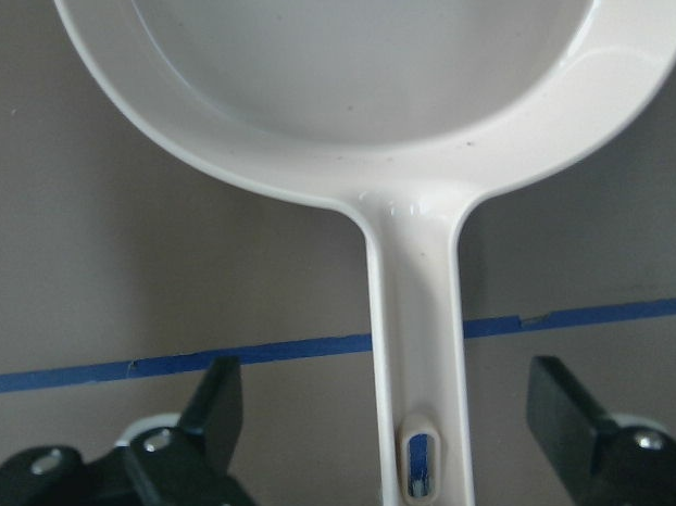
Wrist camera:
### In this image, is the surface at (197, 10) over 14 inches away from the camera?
no

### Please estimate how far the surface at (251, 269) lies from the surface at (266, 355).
About 1.7 inches, straight-line.

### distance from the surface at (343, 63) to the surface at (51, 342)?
I get 7.1 inches.

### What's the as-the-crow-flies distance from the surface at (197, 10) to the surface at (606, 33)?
Approximately 6.7 inches.

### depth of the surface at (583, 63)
About 8.4 inches from the camera.

